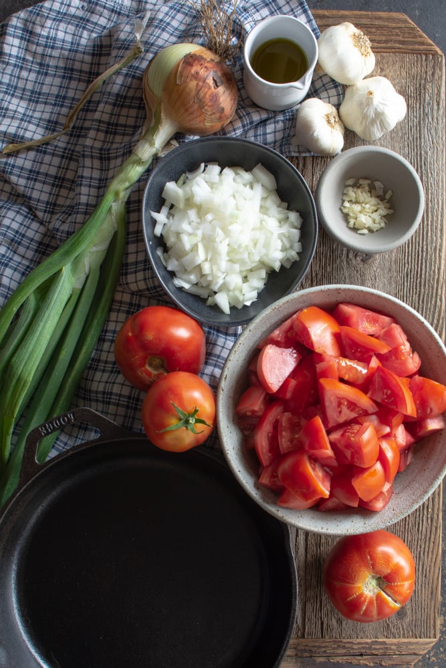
I need the width of the whole red tomato near (369,576). In mm, please. A rough figure will do.
Answer: 79
From the camera, how far is the white ceramic bowl near (390,180) (mm)? A rough figure will do.
Answer: 723
Can I get the width of the white ceramic bowl near (390,180) (mm)? A rough figure will do.
Answer: 96
